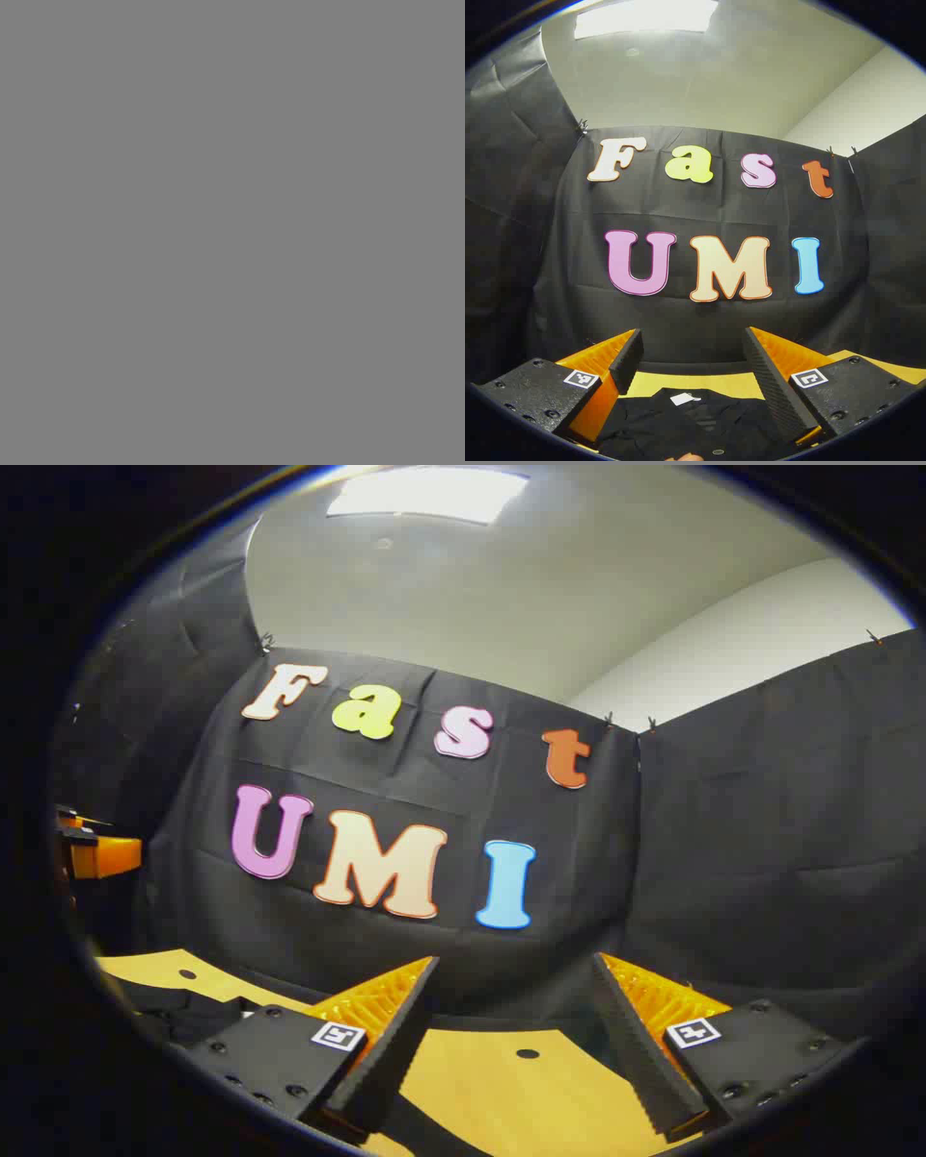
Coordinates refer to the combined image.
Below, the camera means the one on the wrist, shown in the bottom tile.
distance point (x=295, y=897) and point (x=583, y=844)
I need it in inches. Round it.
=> Around 35 inches.
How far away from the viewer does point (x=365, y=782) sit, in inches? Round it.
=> Around 38 inches.
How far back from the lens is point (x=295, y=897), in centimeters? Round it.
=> I'd say 79 centimeters.
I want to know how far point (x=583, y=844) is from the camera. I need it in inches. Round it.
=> Roughly 37 inches from the viewpoint.
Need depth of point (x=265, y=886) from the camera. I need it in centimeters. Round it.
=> That's 79 centimeters.
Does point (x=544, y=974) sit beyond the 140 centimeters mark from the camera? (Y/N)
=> N
